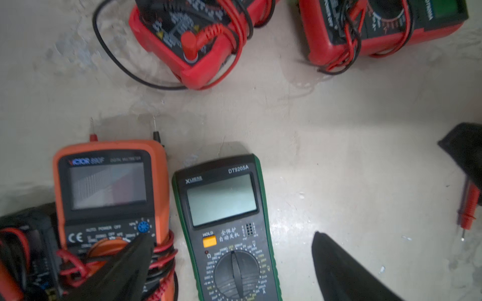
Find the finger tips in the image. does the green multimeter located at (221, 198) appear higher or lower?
higher

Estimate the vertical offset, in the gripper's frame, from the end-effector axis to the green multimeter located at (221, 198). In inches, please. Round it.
1 inch down

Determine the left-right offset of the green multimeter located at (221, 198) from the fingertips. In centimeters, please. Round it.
1 centimeter left

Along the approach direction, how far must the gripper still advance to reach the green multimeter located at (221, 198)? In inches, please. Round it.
2 inches

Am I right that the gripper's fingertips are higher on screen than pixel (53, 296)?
yes

